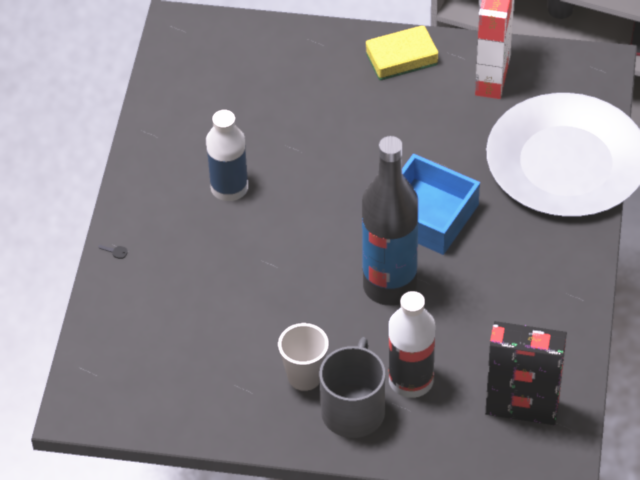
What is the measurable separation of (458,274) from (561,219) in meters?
0.18

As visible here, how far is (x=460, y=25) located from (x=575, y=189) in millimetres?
1008

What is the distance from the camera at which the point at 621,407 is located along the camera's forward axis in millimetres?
3825

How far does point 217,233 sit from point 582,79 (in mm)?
615

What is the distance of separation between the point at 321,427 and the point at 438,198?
426 mm

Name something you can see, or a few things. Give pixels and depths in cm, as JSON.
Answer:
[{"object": "bottle", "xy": [389, 229], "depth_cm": 299.0}, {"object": "sponge", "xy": [401, 53], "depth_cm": 338.0}]

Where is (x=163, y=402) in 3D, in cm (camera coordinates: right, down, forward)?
(-21.2, 22.0, 303.3)

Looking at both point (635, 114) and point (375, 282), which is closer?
point (375, 282)

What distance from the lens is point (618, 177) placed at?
10.656ft

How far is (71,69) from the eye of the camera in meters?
4.33

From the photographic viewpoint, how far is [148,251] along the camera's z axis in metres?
3.19

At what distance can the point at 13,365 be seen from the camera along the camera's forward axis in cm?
390.6

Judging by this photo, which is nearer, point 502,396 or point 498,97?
point 502,396

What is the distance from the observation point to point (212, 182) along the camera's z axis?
3232 mm

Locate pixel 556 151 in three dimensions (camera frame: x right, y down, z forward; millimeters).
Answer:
(348, -130, 3287)

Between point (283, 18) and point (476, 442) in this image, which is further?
point (283, 18)

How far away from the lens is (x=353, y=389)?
3034 millimetres

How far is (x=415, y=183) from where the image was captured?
3257 millimetres
